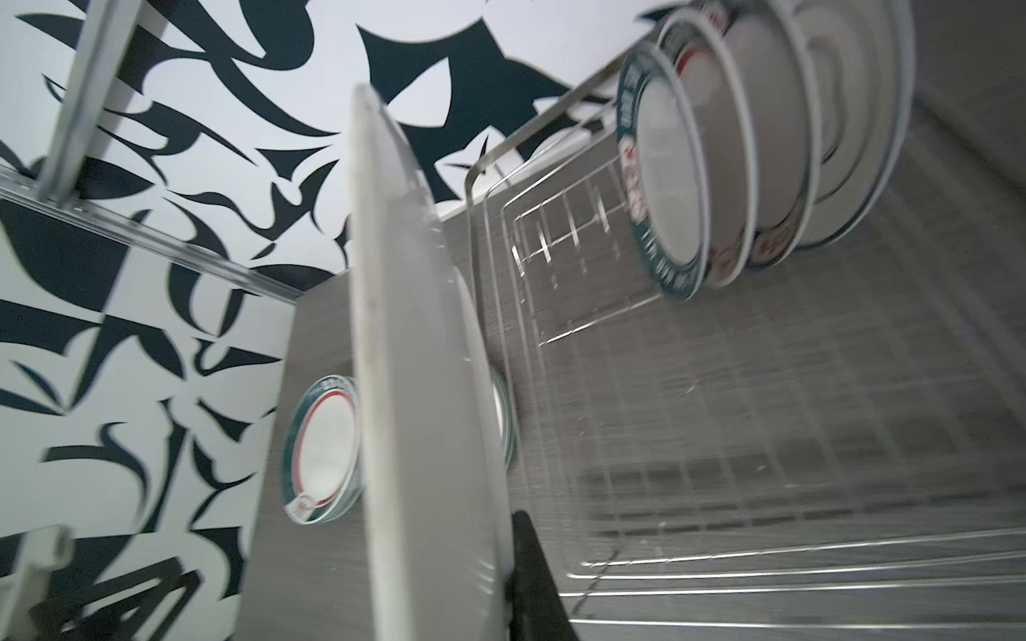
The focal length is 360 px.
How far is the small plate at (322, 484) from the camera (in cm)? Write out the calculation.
Physical size: about 20.4 cm
Edge pixels: (318, 380), (323, 521)
Size in pixels = sqrt((323 - 318)^2 + (521 - 380)^2) = 141 px
Distance from the camera = focal length * physical size / size in pixels = 360 * 20.4 / 141 = 52.1 cm
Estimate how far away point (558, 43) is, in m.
0.402
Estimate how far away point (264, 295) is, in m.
0.846
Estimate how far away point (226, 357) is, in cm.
76.3
